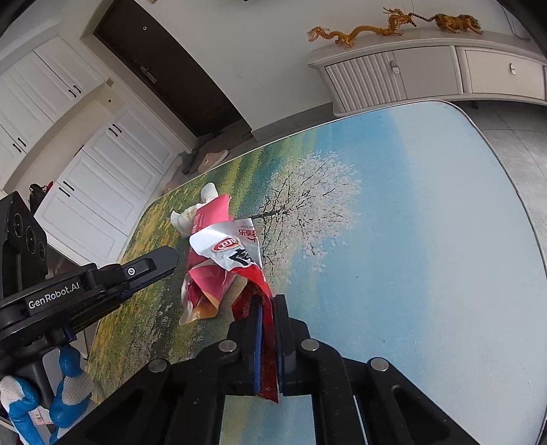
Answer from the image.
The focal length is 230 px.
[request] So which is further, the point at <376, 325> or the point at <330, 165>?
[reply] the point at <330, 165>
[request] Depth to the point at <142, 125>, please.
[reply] approximately 1808 millimeters
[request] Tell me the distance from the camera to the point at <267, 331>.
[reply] approximately 96 millimeters
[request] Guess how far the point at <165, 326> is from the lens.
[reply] approximately 195 millimeters
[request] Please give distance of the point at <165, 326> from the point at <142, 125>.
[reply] approximately 2271 millimeters
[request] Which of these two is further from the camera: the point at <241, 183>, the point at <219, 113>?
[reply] the point at <219, 113>
